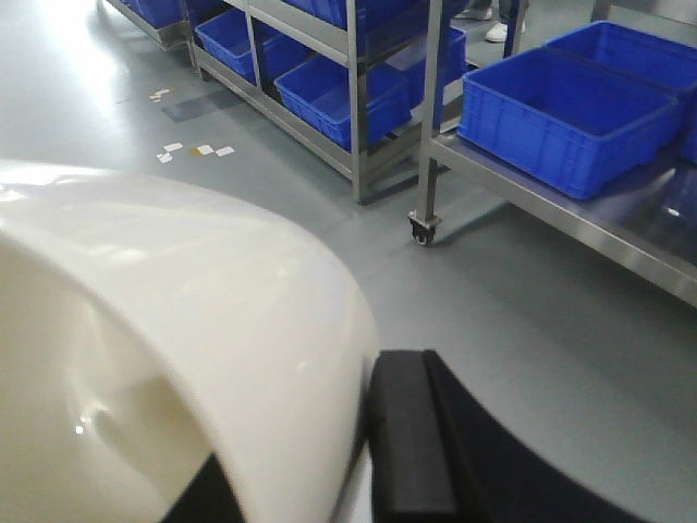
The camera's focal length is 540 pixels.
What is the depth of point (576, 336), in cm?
134.3
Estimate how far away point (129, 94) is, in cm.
248.6
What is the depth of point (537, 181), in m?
1.24
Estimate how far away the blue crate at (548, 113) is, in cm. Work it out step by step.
Actual size: about 47.7 cm
Edges: (464, 76), (651, 160)
Size in the image = sqrt((651 - 464)^2 + (160 - 76)^2) = 205 px
Distance = focal length * actual size / size in the image = 540 * 47.7 / 205 = 125.6 cm
